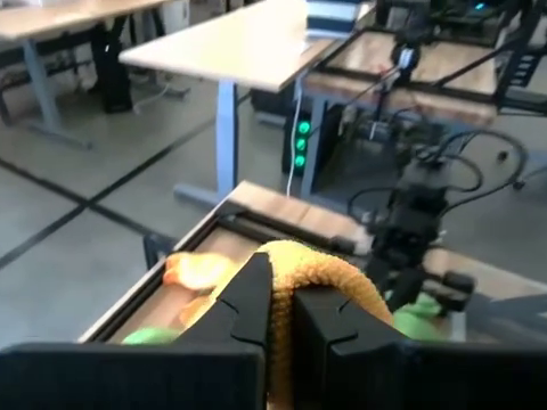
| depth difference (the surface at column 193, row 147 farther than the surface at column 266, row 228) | 2.0 m |
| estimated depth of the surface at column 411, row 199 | 0.5 m |
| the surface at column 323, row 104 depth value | 1.7 m |
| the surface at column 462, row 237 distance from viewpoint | 2.1 m |
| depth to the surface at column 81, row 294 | 1.6 m |
